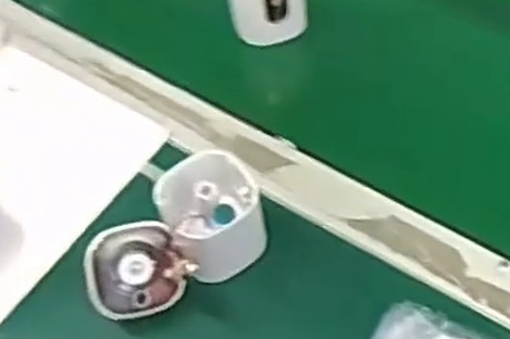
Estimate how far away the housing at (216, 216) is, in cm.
51.6
